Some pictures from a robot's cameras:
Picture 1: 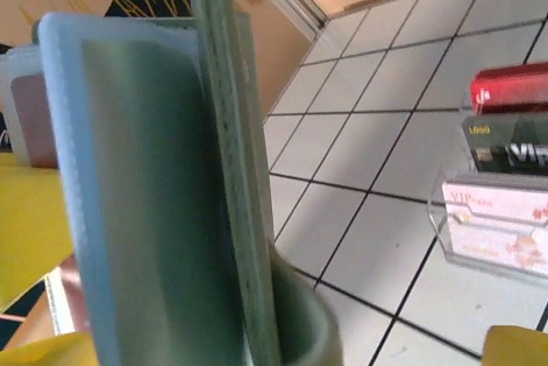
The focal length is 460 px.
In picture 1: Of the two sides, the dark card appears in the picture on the right.
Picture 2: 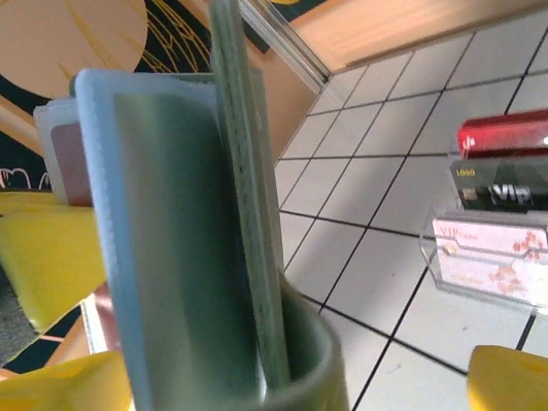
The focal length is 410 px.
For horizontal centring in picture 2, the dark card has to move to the left.
